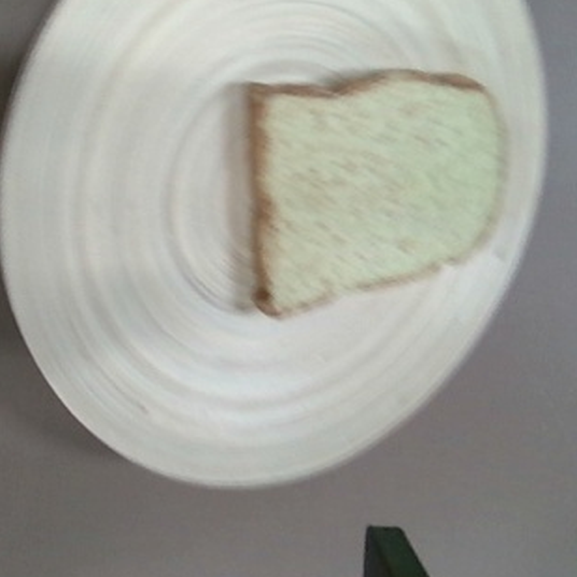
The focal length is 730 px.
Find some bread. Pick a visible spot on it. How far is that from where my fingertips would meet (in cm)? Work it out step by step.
Where the fingertips would meet: pixel (150, 569), depth ≈ 16.4 cm
Bread: pixel (379, 189), depth ≈ 38.0 cm
Ahead = object depth - fingertip depth = 38.0 - 16.4 = 21.6 cm
Right of the fingertips ≈ 10.7 cm
Down from the fingertips ≈ -11.8 cm
Straight-line distance = sqrt(ahead^2 + right^2 + down^2) = sqrt(21.6^2 + 10.7^2 + (-11.8)^2) = 26.8 cm
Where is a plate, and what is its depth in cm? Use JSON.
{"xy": [137, 232], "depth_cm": 34.5}
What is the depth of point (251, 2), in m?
0.33
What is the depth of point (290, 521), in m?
0.48
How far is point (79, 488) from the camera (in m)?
0.40
